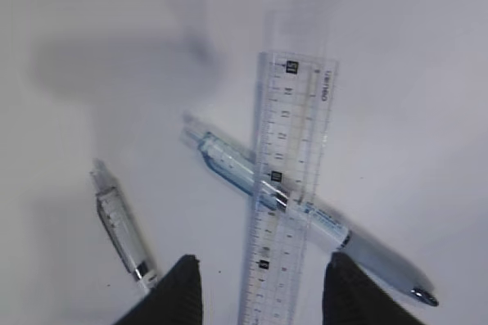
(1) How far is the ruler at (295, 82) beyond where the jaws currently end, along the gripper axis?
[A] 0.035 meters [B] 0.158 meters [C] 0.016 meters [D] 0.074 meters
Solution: [D]
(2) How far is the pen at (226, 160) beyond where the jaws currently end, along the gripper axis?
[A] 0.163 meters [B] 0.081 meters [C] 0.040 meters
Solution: [B]
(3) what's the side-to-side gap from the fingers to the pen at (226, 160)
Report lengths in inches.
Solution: Left 0.6 inches.
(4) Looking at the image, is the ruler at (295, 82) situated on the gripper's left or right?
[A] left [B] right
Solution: [B]
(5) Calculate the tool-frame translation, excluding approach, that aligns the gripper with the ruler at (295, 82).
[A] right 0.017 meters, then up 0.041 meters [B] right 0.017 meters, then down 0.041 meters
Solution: [A]
